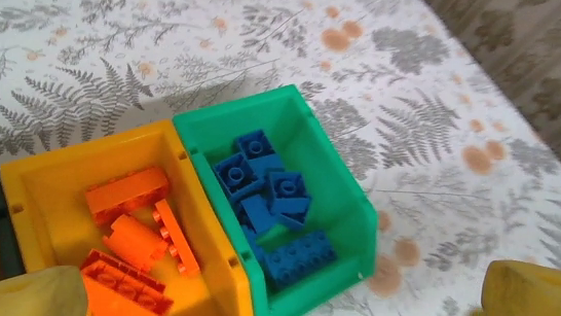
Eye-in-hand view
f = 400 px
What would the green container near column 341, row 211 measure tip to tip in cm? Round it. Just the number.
18

